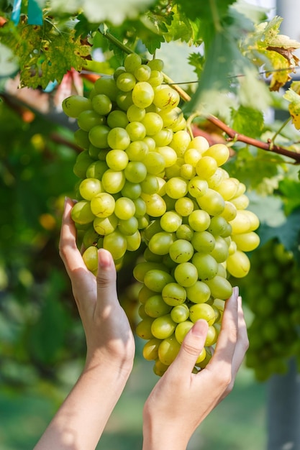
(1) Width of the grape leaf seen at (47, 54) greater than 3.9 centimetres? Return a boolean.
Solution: true
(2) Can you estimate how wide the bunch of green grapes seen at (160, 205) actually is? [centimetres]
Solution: about 14.6 centimetres
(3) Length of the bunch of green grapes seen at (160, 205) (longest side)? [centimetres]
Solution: about 27.1 centimetres
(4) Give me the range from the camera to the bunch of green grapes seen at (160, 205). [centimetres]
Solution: about 74.2 centimetres
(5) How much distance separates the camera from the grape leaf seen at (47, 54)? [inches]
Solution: about 30.3 inches
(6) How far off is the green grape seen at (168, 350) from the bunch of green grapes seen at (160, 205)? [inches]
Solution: about 5.0 inches
